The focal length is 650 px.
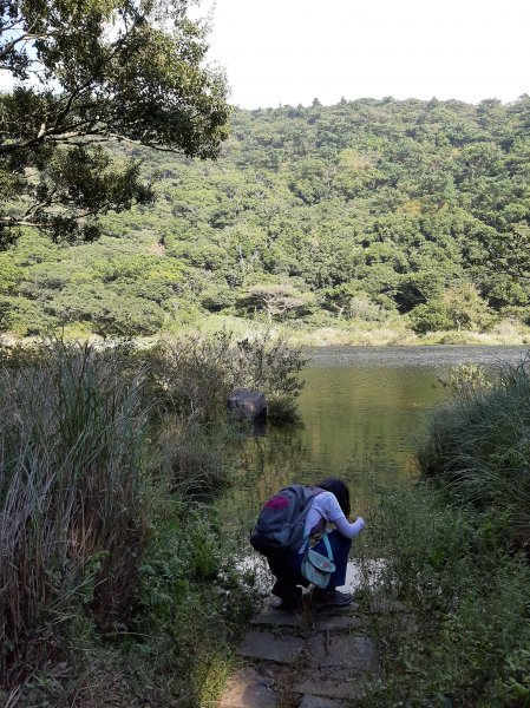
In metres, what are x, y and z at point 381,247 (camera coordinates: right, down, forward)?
(8.94, -8.17, 49.81)

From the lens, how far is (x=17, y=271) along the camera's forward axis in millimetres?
31500

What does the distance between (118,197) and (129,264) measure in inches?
1284

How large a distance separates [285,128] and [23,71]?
246ft

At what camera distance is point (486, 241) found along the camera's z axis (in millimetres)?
5055

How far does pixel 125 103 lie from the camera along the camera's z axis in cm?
799

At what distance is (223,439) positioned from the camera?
7895 millimetres

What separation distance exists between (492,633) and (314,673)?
76cm

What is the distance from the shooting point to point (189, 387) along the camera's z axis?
9953 mm

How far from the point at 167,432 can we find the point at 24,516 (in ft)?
15.1

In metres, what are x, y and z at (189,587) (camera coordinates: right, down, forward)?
(-0.39, 1.20, 3.36)

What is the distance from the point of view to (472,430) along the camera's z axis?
588 cm

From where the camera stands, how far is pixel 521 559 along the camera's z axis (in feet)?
11.0

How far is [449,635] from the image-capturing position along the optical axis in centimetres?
256

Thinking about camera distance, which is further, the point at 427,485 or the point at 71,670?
the point at 427,485

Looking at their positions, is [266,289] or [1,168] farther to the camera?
[266,289]

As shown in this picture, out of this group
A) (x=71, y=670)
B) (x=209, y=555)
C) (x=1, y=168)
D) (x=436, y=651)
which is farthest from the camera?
(x=1, y=168)

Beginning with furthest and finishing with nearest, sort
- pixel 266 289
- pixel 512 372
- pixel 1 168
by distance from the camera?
pixel 266 289 > pixel 1 168 > pixel 512 372

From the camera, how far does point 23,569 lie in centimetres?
212

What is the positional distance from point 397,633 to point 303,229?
54.0 m

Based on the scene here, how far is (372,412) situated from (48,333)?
9795mm

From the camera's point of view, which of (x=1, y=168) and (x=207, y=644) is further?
(x=1, y=168)

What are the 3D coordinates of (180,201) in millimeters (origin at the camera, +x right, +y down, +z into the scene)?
(-7274, -13082, 55750)
